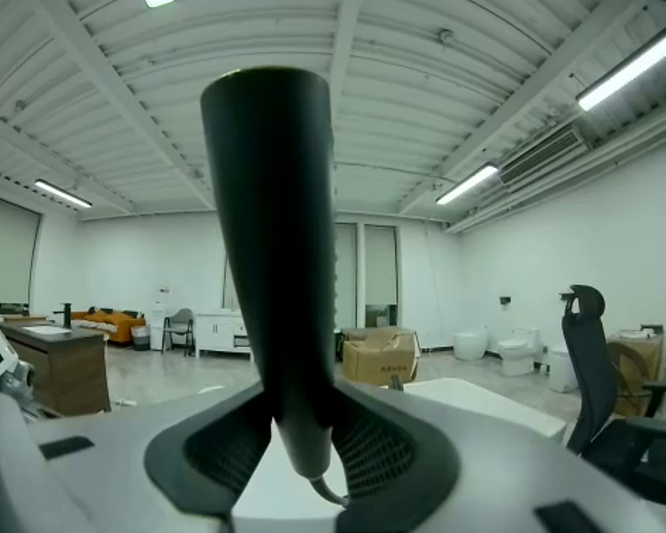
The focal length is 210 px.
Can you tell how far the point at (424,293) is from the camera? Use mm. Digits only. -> 4321
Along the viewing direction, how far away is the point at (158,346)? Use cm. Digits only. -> 290.4
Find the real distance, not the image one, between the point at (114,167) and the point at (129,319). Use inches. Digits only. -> 105.4
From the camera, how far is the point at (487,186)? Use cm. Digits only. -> 331.0
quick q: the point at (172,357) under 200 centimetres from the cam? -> No
